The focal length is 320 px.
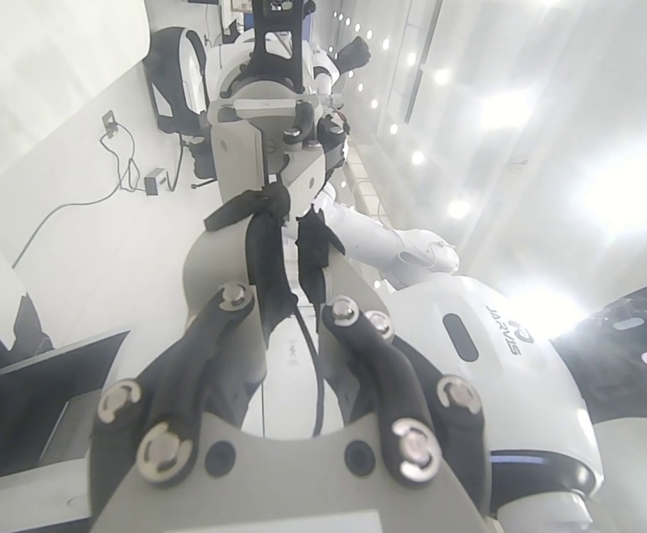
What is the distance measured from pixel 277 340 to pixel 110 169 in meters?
1.677

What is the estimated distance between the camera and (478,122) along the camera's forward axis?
5105 millimetres

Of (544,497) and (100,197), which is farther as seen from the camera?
(100,197)

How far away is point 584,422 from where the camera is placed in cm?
44.7

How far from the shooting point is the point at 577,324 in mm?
566

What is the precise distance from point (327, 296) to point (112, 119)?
2.038 metres

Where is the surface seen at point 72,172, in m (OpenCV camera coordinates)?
(-1.104, -0.414, 1.294)

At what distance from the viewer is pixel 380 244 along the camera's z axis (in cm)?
59.9

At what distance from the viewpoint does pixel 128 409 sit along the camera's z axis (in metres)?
0.070

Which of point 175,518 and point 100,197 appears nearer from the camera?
point 175,518

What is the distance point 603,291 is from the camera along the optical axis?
4212mm

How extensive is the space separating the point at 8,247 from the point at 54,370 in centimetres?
73.5

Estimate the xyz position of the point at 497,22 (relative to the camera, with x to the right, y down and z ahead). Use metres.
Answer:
(2.526, -3.599, 4.539)

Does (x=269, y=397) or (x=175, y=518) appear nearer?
(x=175, y=518)

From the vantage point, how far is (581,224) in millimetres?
4259

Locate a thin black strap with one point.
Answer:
(321, 391)

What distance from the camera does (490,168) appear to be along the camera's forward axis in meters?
5.089

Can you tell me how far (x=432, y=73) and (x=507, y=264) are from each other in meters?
3.604
